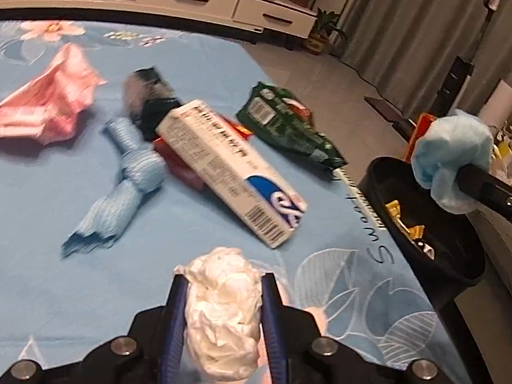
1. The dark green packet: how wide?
~53 mm
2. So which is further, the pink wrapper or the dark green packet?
The dark green packet
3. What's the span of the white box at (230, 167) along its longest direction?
~132 mm
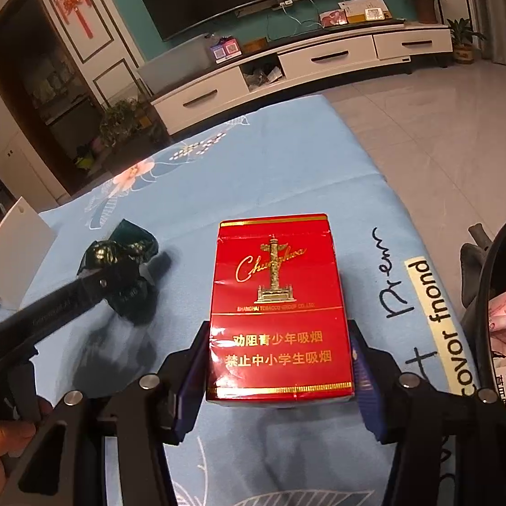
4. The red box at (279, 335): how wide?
~54 mm
